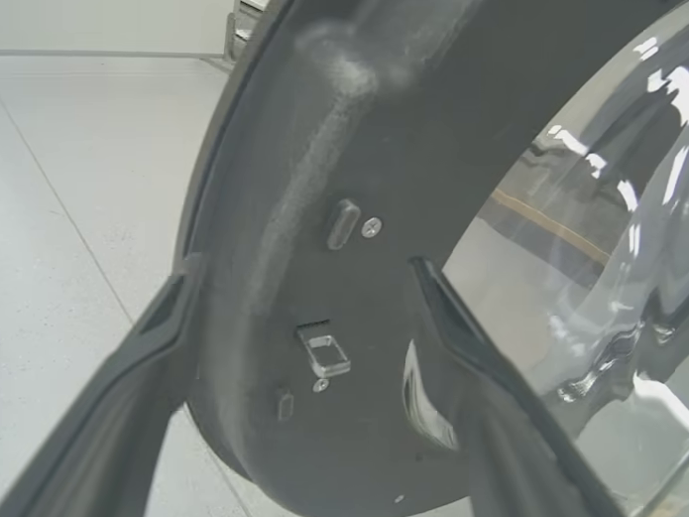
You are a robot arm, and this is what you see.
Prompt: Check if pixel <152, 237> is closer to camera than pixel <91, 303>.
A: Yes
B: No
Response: B

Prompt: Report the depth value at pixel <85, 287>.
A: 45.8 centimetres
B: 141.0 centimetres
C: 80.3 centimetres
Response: C

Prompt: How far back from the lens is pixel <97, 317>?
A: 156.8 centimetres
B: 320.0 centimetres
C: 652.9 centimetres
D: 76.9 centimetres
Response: D

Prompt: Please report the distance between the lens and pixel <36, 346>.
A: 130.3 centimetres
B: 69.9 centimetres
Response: B

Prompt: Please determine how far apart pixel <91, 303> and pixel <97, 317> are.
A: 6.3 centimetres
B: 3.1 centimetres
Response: B

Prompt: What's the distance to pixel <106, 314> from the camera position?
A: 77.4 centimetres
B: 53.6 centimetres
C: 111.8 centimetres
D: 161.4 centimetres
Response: A

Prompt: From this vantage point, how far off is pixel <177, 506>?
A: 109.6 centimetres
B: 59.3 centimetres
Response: B

